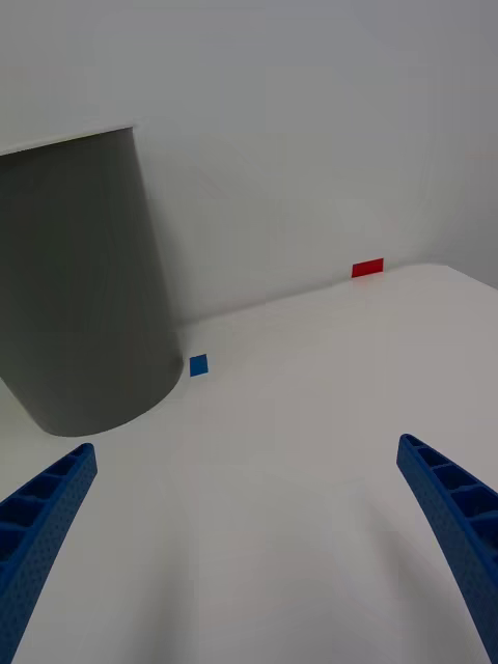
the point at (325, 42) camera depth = 401 mm
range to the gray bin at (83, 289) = 294 mm
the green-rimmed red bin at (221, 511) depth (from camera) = not in frame
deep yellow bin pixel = no deep yellow bin in view
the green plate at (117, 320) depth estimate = not in view
